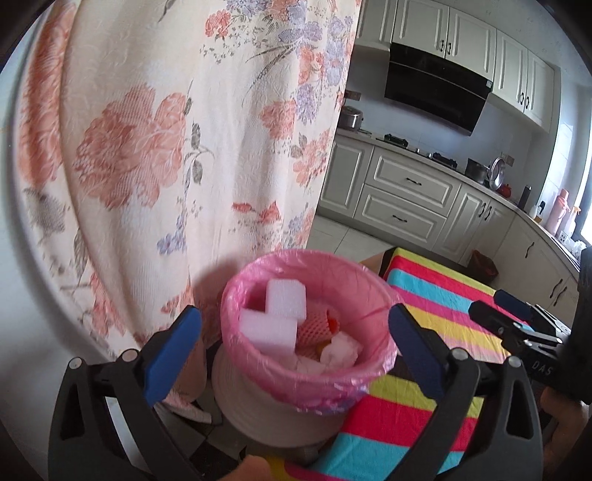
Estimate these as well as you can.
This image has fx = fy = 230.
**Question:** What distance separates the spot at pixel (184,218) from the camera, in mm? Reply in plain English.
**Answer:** The spot at pixel (184,218) lies at roughly 209mm from the camera.

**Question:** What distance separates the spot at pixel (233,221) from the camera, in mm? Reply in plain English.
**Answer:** The spot at pixel (233,221) lies at roughly 347mm from the camera.

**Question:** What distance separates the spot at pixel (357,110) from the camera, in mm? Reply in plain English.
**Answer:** The spot at pixel (357,110) lies at roughly 1728mm from the camera.

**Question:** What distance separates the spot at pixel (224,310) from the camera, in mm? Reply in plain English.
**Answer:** The spot at pixel (224,310) lies at roughly 255mm from the camera.

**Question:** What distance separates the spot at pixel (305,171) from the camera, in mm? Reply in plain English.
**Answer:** The spot at pixel (305,171) lies at roughly 495mm from the camera.

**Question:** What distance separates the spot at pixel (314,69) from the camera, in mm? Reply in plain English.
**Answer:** The spot at pixel (314,69) lies at roughly 333mm from the camera.

